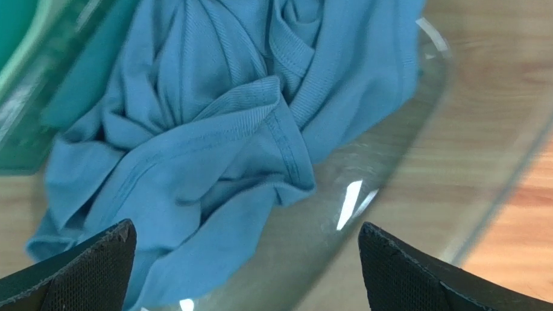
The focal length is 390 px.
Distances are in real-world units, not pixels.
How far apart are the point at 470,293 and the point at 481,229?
25.0 cm

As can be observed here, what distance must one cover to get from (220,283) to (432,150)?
186 millimetres

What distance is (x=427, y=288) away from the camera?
9.2 cm

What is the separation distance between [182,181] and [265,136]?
0.060m

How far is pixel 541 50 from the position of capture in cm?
31.3

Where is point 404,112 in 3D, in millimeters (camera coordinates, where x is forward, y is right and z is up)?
(304, 96, 32)

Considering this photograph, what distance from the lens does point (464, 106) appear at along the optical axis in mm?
307

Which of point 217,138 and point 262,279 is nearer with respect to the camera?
point 217,138

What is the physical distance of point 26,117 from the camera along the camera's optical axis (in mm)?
214

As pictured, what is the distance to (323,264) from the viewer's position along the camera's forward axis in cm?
29.5

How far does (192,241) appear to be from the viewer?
253mm

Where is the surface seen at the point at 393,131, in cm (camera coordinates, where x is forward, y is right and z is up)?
(30.2, 8.7, 1.7)

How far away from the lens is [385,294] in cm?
11.9

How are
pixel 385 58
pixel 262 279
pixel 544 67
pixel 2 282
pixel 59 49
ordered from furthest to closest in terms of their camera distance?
pixel 544 67 → pixel 262 279 → pixel 385 58 → pixel 59 49 → pixel 2 282

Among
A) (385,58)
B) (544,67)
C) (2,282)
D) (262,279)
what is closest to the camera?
(2,282)

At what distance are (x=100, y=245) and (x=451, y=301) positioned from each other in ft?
0.306

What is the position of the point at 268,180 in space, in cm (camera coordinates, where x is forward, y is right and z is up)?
(26.3, -0.6, -1.7)

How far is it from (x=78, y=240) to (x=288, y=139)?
0.153m

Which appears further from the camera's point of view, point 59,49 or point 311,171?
point 311,171

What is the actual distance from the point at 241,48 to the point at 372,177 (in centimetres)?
13.5

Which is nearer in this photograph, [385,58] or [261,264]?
[385,58]

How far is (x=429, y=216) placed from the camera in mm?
302

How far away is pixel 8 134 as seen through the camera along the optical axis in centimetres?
21.0
